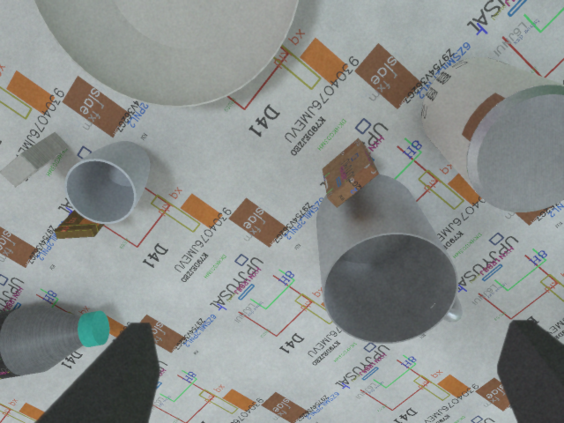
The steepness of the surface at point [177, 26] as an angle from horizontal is 0°.
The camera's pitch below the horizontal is 64°.
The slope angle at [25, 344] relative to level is 37°.
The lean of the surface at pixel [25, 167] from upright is 89°.
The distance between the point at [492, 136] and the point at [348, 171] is 104 millimeters.
